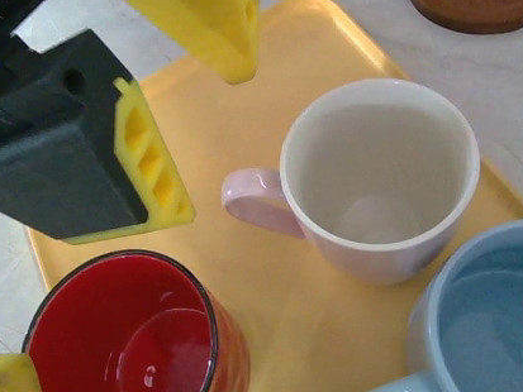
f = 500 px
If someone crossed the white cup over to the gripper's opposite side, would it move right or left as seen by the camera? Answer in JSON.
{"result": "left"}
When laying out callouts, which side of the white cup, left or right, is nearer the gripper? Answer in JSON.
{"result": "left"}
